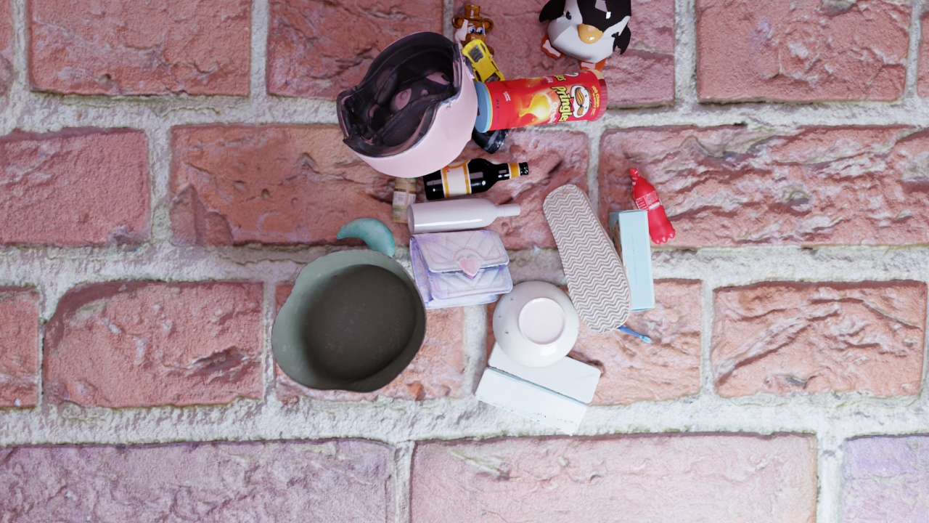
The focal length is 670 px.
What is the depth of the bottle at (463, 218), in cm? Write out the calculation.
Opposite edges: (407, 219), (520, 208)
Real size ≈ 19.6 cm
Apparent size = √((520 - 407)² + (219 - 208)²) = 114 px
Distance = focal length · real size / apparent size = 670 · 19.6 / 114 = 115.2 cm
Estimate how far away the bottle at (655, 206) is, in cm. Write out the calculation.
Opposite edges: (631, 168), (666, 242)
Real size ≈ 14.4 cm
Apparent size = √((666 - 631)² + (242 - 168)²) = 82 px
Distance = focal length · real size / apparent size = 670 · 14.4 / 82 = 117.7 cm
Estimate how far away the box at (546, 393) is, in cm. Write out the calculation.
Opposite edges: (488, 361), (591, 401)
Real size ≈ 19.8 cm
Apparent size = √((591 - 488)² + (401 - 361)²) = 110 px
Distance = focal length · real size / apparent size = 670 · 19.8 / 110 = 120.6 cm
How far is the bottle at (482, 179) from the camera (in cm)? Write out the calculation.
Opposite edges: (424, 186), (528, 165)
Real size ≈ 18.3 cm
Apparent size = √((528 - 424)² + (186 - 165)²) = 106 px
Distance = focal length · real size / apparent size = 670 · 18.3 / 106 = 115.7 cm
